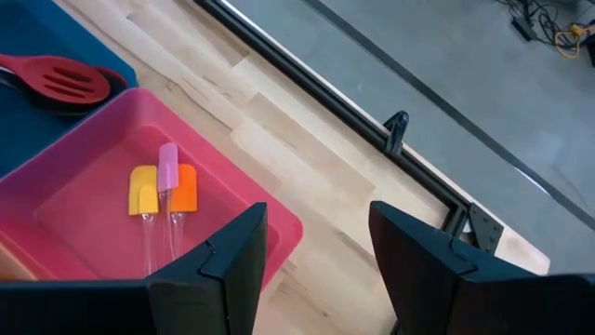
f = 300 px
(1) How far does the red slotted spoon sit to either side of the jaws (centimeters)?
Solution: 28.7 cm to the left
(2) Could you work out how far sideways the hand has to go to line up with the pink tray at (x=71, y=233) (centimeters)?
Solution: 25.9 cm to the left
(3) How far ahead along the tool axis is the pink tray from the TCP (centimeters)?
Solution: 18.7 cm
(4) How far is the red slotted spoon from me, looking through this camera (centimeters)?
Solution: 34.8 cm
